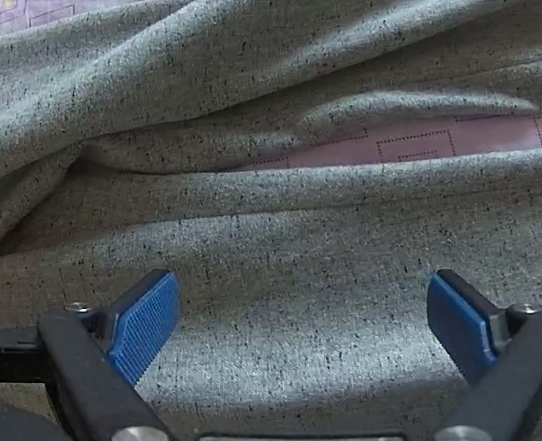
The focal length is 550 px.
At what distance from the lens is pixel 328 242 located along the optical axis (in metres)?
0.251

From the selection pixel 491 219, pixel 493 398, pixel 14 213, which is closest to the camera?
pixel 493 398

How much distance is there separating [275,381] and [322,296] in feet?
0.148

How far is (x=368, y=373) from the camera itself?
23.6 centimetres

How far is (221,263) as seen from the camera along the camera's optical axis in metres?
0.257

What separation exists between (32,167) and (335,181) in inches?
6.01

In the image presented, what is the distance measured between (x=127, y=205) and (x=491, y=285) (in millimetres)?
180

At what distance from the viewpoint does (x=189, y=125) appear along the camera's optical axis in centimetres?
27.1

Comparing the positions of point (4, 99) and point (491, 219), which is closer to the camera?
point (491, 219)

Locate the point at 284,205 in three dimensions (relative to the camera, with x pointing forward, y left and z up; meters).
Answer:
(0.254, -0.006, 0.007)

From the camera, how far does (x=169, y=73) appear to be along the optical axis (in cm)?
24.6

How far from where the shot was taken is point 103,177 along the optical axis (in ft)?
0.901

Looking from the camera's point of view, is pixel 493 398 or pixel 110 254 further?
pixel 110 254

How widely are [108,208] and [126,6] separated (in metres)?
0.124

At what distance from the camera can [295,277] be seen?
25.3 cm

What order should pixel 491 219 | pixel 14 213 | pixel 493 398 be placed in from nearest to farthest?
pixel 493 398 → pixel 491 219 → pixel 14 213

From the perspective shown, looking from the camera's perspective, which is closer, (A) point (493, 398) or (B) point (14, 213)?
(A) point (493, 398)

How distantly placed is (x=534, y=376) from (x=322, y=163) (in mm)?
196

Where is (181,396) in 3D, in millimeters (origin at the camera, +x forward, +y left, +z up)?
(241, 42, -82)

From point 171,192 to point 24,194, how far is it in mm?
80

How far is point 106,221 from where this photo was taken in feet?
0.903

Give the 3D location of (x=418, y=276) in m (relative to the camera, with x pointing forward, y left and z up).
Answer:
(0.243, -0.067, -0.026)

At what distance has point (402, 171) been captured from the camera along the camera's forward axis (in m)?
0.244
